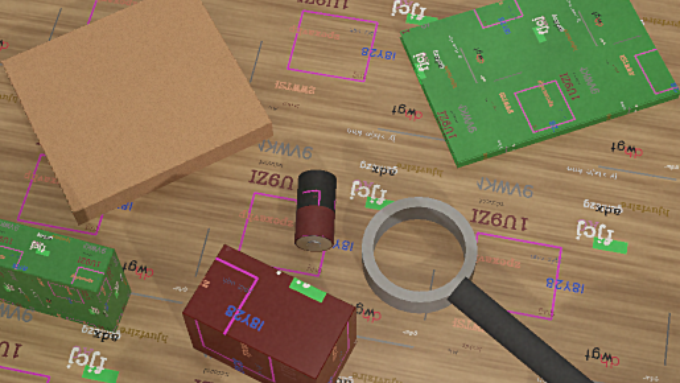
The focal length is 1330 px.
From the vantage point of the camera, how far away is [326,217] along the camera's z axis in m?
1.097

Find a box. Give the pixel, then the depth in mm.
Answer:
[136,101], 1156 mm

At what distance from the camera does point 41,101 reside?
115.8cm

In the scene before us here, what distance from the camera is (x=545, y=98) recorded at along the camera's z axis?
3.830 ft

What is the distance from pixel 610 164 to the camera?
1.148 metres

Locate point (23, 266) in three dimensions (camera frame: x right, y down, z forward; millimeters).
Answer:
(-244, 57, 1018)

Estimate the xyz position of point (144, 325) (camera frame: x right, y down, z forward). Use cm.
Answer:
(-16.0, 11.0, 108.8)

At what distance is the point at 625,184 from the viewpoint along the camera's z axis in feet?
3.737

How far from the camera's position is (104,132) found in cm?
114.2

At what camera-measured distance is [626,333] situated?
1078mm

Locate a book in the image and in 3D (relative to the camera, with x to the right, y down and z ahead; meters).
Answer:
(536, 66), at (0.176, -0.111, 1.183)

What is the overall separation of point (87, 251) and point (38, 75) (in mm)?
221

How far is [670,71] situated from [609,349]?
273mm

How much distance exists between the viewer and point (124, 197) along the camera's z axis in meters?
1.128
